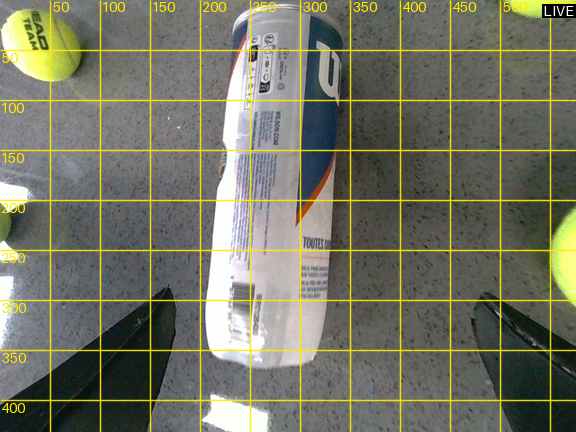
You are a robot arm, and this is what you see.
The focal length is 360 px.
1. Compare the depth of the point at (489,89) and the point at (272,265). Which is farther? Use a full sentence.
Between the point at (272,265) and the point at (489,89), the one that lies farther from the camera is the point at (489,89).
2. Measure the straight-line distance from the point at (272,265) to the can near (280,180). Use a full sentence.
Taking depth into account, the point at (272,265) and the can near (280,180) are 4.7 cm apart.
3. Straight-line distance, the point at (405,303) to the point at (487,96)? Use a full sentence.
Going straight from the point at (405,303) to the point at (487,96) covers 14.1 cm.
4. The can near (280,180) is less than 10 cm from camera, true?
No.
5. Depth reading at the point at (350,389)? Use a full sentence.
The distance between the lens and the point at (350,389) is 23.5 cm.
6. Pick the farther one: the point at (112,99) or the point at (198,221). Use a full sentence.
Between the point at (112,99) and the point at (198,221), the more distant from the lens is the point at (112,99).
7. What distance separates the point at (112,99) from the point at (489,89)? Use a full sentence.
The point at (112,99) and the point at (489,89) are 34.5 cm apart.
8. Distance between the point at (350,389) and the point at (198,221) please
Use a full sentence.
The point at (198,221) lies at a distance from the point at (350,389) of about 17.5 cm.
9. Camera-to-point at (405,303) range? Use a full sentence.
The depth of the point at (405,303) is 22.9 cm.
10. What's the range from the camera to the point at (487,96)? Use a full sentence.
From where the picture was taken, the point at (487,96) is about 22.5 cm away.
